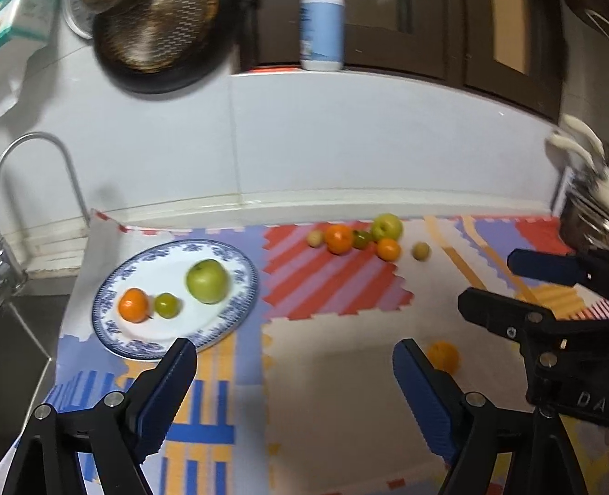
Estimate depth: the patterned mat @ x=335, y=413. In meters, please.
approx. 0.205 m
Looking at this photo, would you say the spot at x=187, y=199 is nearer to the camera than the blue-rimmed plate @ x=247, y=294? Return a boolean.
false
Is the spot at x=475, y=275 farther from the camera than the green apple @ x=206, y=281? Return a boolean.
true
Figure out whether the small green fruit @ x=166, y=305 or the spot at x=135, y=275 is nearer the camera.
the small green fruit @ x=166, y=305
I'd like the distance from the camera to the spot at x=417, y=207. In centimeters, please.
approx. 45.7 cm
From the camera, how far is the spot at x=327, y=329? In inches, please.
approx. 11.2 in
